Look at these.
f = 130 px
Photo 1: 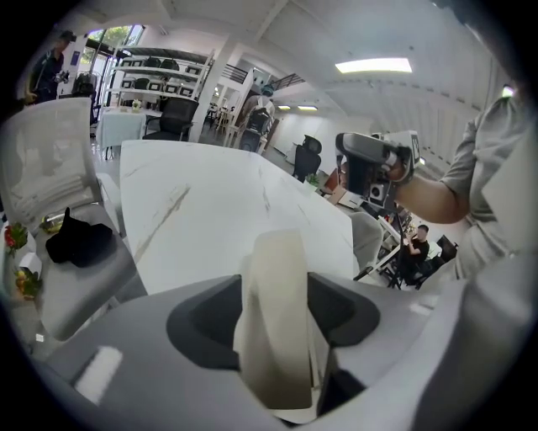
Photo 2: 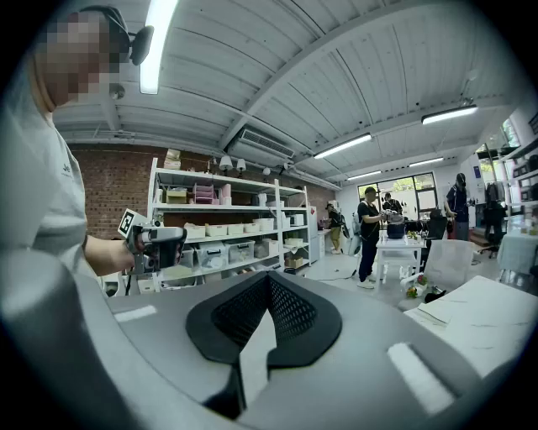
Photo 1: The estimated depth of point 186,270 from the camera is 11.9 centimetres.
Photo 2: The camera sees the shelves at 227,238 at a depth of 171.5 centimetres.
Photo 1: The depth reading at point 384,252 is 176.8 centimetres.
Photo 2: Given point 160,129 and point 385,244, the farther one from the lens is point 160,129.
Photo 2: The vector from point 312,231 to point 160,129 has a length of 405.8 centimetres.
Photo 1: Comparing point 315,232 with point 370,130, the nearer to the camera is point 315,232.
